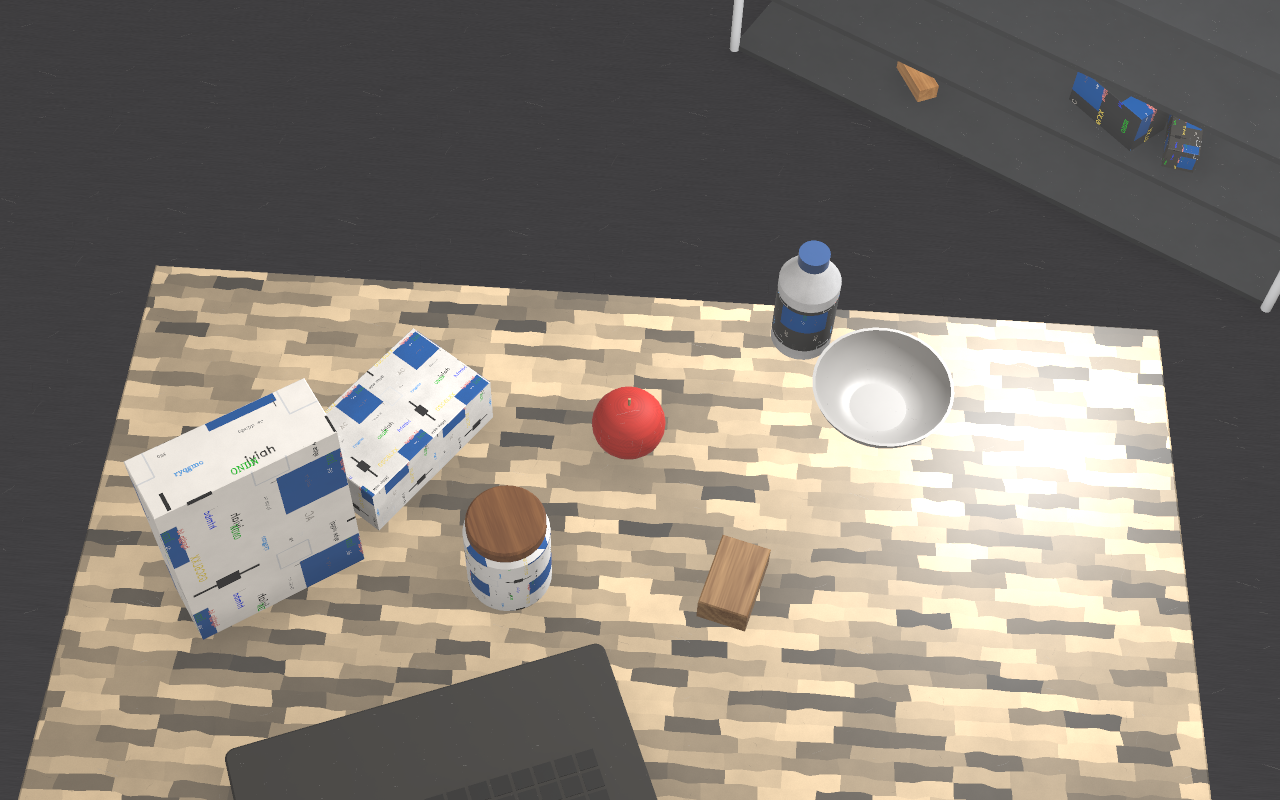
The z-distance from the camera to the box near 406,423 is 168 centimeters.
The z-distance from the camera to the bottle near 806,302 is 173 centimeters.
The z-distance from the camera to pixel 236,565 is 156 centimeters.
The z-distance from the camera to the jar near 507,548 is 157 centimeters.
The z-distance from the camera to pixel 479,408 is 173 centimeters.
